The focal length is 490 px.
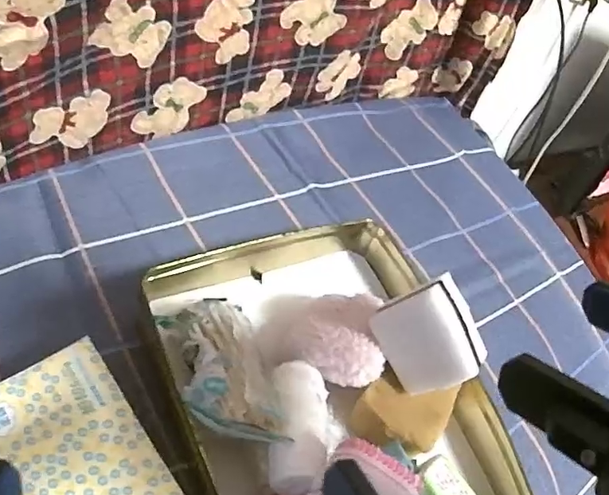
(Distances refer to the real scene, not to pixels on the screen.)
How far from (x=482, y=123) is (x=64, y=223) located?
66.5 cm

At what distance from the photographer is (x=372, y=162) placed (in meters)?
0.52

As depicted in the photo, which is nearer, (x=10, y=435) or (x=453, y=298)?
(x=10, y=435)

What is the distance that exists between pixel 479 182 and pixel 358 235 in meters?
0.25

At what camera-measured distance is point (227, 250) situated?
33.1cm

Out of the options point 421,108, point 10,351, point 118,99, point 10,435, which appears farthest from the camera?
point 421,108

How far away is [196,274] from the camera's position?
0.33 meters

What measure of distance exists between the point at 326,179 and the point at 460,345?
257 millimetres

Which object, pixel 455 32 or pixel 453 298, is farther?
pixel 455 32

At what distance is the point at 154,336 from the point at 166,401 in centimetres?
4.9

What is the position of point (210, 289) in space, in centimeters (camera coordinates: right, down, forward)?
(-6.9, 3.1, 34.9)

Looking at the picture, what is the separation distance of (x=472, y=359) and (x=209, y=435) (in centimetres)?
16.8

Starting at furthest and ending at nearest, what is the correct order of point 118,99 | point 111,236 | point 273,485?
point 118,99 > point 111,236 > point 273,485

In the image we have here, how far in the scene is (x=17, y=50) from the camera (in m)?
0.29

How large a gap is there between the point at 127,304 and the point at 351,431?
18.2cm

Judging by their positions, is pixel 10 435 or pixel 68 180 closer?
pixel 10 435

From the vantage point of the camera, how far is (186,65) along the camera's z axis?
1.379 feet

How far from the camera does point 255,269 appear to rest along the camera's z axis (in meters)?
0.37

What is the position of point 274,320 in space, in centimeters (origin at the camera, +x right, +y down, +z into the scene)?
(-2.2, 5.3, 35.1)

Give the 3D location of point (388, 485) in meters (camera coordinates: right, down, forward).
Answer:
(0.047, 0.112, 0.218)

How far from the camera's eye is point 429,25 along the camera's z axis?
0.54 metres

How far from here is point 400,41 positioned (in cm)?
54.9

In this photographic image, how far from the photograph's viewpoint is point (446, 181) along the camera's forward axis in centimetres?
54.5
